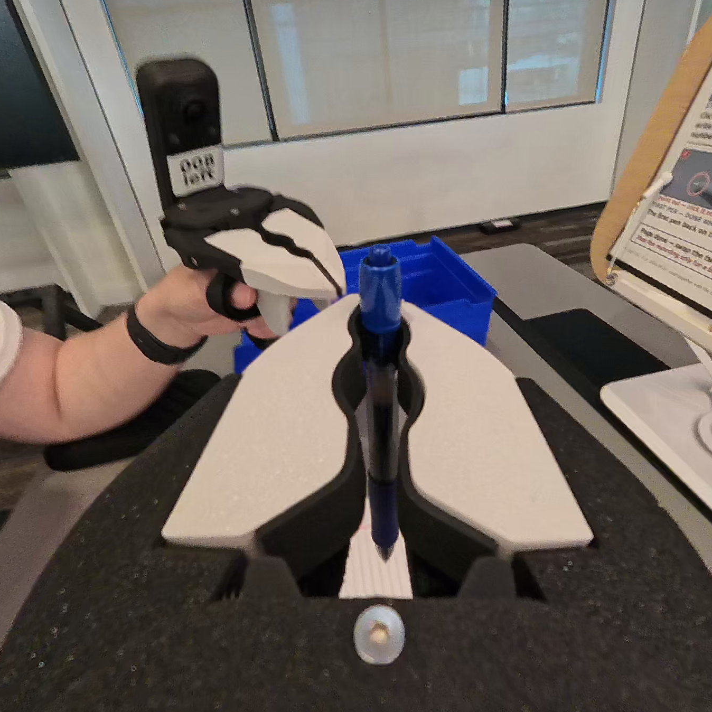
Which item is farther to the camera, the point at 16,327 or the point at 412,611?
the point at 16,327

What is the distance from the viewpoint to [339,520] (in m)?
0.072

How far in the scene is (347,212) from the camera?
2.908 m

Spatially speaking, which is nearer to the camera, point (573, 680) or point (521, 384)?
point (573, 680)

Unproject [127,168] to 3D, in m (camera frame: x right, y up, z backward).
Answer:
(-1.330, 1.113, -2.552)

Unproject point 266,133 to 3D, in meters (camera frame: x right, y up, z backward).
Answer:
(-0.542, 1.393, -2.632)

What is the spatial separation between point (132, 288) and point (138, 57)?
128.3 cm

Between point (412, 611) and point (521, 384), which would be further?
point (521, 384)

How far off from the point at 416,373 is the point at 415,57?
3.111m

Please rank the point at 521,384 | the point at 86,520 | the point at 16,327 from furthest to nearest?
the point at 16,327, the point at 521,384, the point at 86,520

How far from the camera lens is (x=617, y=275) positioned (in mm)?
351

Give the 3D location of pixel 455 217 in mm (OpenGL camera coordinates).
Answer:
(749, 1033, -3051)

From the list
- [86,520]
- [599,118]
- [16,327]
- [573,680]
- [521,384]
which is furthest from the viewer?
[599,118]

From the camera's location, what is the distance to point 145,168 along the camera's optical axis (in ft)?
8.478

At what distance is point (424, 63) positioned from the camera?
2576mm

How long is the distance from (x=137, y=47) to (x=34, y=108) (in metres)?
1.407

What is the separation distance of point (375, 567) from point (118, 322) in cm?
31.9

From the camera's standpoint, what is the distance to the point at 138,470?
0.075m

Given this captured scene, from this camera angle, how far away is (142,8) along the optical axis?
88.30 inches

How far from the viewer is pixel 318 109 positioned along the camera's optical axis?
8.565ft

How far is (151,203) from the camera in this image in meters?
2.685

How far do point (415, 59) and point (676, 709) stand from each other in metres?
3.170

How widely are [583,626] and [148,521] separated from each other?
61 millimetres
